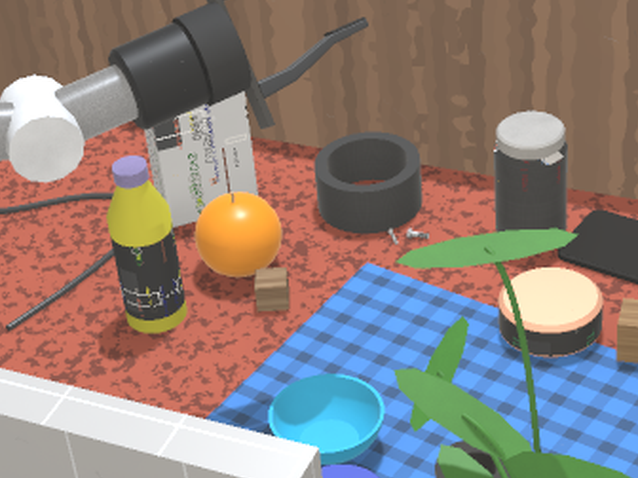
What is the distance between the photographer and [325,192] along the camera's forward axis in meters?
1.59

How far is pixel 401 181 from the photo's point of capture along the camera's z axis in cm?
157.5

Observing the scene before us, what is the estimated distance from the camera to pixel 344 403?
1390 millimetres

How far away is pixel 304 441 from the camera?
1.37m

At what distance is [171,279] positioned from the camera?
4.864 ft

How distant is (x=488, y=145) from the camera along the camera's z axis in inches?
68.24

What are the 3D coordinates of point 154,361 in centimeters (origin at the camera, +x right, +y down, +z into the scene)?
(-14.3, 10.7, 147.4)

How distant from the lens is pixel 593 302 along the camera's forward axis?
4.702 feet

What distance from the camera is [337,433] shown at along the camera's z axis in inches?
54.18

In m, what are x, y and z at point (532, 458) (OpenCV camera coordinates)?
(0.125, 0.129, 1.013)

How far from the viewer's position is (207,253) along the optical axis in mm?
1526
